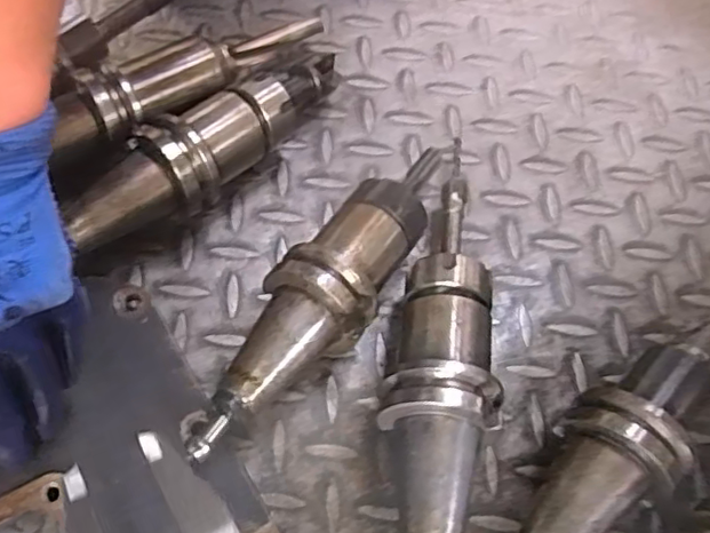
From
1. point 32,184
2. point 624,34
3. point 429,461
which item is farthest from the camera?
point 624,34

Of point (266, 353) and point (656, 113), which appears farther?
point (656, 113)

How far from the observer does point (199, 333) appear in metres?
0.388

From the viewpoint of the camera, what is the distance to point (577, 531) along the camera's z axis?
1.081ft

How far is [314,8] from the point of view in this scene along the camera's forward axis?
0.534m

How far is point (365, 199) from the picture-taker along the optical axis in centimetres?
39.7

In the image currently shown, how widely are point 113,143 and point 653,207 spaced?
1.167ft

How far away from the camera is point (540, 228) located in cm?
46.6

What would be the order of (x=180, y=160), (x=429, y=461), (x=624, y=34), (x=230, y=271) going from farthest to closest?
(x=624, y=34), (x=230, y=271), (x=180, y=160), (x=429, y=461)

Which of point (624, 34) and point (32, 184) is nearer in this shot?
point (32, 184)

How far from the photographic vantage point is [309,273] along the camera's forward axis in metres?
0.358

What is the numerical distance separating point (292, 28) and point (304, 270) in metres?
0.207

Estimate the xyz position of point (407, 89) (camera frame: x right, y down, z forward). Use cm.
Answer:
(3.3, -12.5, 50.7)

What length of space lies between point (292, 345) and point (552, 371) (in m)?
0.168

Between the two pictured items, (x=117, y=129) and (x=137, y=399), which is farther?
(x=117, y=129)

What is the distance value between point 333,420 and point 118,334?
131 millimetres

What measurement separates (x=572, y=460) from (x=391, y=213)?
161mm

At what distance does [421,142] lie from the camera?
19.10 inches

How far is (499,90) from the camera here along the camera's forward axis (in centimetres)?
51.7

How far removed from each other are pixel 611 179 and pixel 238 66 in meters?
0.264

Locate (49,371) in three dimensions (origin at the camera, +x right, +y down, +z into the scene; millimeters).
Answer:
(-141, 48, 288)

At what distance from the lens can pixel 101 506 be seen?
0.317m

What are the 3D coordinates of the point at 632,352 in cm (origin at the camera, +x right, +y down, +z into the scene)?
(16.3, 5.4, 43.7)
